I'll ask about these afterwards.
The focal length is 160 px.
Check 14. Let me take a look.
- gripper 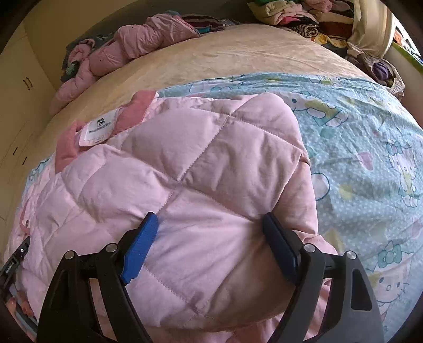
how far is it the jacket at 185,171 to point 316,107 20.8 cm
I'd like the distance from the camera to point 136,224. 10.0 cm
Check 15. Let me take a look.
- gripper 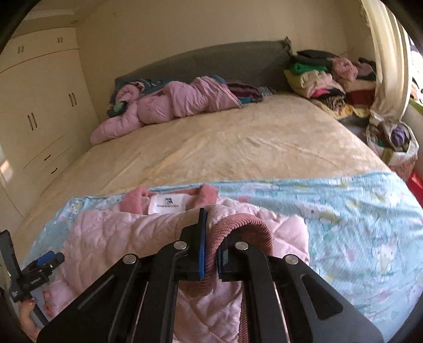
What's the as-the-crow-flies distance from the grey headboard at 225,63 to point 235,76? 18.4 cm
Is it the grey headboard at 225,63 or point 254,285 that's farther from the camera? The grey headboard at 225,63
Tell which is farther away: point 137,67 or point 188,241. Point 137,67
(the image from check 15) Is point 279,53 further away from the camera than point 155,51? Nope
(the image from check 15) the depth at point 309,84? 97.3 cm
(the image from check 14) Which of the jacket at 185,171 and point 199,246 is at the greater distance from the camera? The jacket at 185,171
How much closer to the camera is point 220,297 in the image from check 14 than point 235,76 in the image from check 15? 134.8 cm
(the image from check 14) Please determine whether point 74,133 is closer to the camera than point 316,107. Nope
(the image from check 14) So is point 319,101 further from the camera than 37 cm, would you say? Nope
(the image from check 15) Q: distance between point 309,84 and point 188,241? 141.3 cm
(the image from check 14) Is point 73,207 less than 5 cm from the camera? Nope
